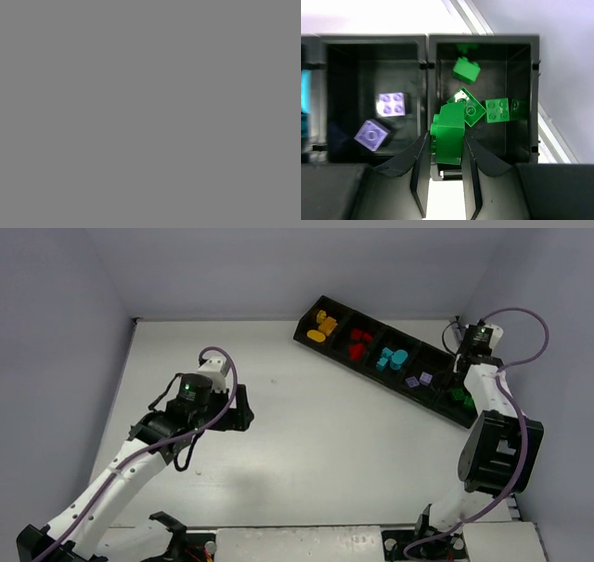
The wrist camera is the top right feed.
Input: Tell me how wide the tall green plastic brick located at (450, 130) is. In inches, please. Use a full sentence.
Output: A grasp on the tall green plastic brick located at (450, 130) requires a jaw opening of about 0.9 inches.
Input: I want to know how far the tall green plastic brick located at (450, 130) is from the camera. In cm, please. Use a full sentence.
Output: The depth of the tall green plastic brick located at (450, 130) is 12.5 centimetres.
